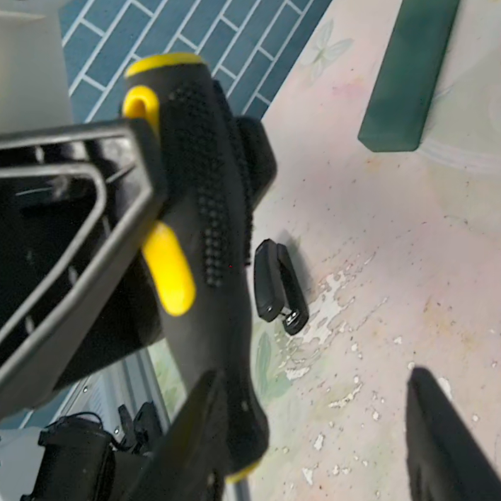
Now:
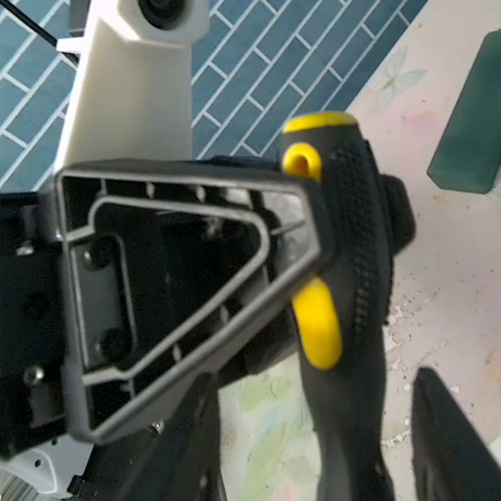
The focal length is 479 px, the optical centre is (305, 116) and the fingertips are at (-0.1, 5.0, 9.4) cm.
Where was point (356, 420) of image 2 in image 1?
[219, 360]
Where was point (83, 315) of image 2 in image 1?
out of view
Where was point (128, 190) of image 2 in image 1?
out of view
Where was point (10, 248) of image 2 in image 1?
out of view
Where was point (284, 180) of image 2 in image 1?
[114, 124]
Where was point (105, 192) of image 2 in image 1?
out of view
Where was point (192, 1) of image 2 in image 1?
out of view
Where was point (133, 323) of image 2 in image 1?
out of view
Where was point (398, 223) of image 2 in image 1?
[255, 162]
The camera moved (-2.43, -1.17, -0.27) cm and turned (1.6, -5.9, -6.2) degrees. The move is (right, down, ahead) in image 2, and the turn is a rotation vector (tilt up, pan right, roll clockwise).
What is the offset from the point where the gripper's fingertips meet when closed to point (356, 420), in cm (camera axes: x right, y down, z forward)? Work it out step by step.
Same point in image 1: (219, 360)
Lens distortion: small
Corrected for the turn = (219, 360) rotated by (-1.6, 5.9, 6.2) degrees = (242, 365)
Disparity in x = 242 - 356 = -114 px
Pixels from centre = 242 - 305 = -63 px
Depth = (focal length * move right - pixels from centre * move ahead) / disparity = (479 * (-2.43) - (-63) * (-0.27)) / (-114) = (-1163.97 - 17.01) / (-114) = -1180.98 / (-114) = 10.4 cm
Right of the camera ≈ 1.1 cm
Down from the camera ≈ 6.2 cm
Offset = (right, down, depth) - fingertips = (1.1, 6.2, 10.4) - (-0.1, 5.0, 9.4) = (1.2, 1.2, 1.0) cm
Between the fingers? maybe
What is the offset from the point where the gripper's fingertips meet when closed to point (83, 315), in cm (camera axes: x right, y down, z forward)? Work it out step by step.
Same point in image 1: out of view, so can't triangulate
Depth by eye ≈ 11.7 cm
Right of the camera ≈ -5.4 cm
Down from the camera ≈ 4.6 cm
Offset = (right, down, depth) - fingertips = (-5.4, 4.6, 11.7) - (-0.1, 5.0, 9.4) = (-5.3, -0.4, 2.3) cm
Between the fingers? no
